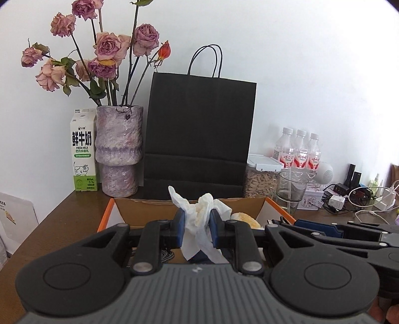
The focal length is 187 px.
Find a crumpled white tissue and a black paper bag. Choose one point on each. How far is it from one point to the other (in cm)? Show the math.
Crumpled white tissue: pixel (199, 224), depth ≈ 13.7 cm
Black paper bag: pixel (199, 135), depth ≈ 44.0 cm
Difference in the image plane ≈ 12.0 cm
Depth difference = 44.0 − 13.7 = 30.3 cm
Straight-line distance = √(difference in the image plane² + depth difference²) = √(12.0² + 30.3²) = 32.6 cm
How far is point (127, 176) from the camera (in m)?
0.470
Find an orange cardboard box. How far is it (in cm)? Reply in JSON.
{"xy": [140, 212], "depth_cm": 34.3}
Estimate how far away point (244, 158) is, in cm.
45.3
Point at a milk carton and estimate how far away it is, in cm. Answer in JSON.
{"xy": [83, 149], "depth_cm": 43.8}
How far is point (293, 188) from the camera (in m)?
0.454
